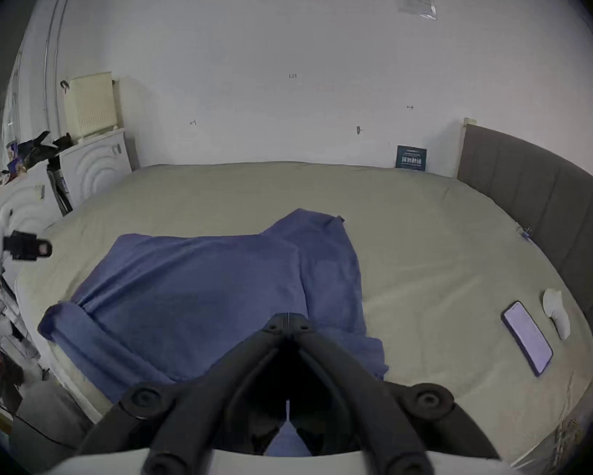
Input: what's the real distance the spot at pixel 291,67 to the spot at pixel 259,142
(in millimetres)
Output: 454 mm.
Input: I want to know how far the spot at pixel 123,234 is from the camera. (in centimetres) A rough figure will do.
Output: 45 cm.
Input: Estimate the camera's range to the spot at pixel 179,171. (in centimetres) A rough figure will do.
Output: 99 cm.
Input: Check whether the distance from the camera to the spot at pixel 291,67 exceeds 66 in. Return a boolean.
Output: False
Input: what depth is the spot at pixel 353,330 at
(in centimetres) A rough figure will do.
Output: 25 cm.
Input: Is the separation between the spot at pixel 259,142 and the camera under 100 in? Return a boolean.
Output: True
